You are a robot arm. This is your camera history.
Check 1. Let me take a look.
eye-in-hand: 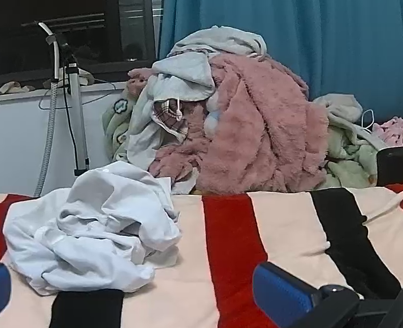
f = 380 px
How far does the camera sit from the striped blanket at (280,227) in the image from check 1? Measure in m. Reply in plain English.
I'd estimate 0.61 m.
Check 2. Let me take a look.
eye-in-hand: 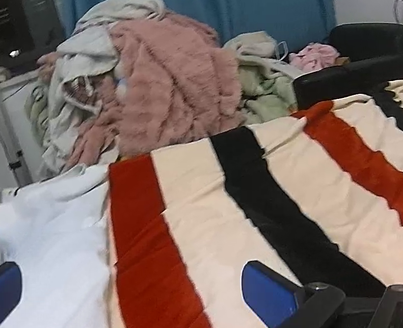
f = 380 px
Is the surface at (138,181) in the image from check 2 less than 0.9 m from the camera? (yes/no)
Yes
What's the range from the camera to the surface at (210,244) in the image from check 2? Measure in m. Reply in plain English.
About 0.48 m from the camera.
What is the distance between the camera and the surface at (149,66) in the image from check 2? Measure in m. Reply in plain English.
Roughly 1.19 m.
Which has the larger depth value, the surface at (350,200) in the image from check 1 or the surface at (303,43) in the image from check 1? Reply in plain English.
I think the surface at (303,43) in the image from check 1.
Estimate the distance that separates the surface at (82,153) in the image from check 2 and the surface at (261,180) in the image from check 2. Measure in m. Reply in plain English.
Straight line: 0.82 m.
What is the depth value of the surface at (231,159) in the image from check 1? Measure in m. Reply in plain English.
About 1.14 m from the camera.
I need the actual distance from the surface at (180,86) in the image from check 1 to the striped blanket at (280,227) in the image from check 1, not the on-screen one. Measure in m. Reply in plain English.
I'd say 0.77 m.
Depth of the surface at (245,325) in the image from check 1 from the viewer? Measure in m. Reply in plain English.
Approximately 0.38 m.
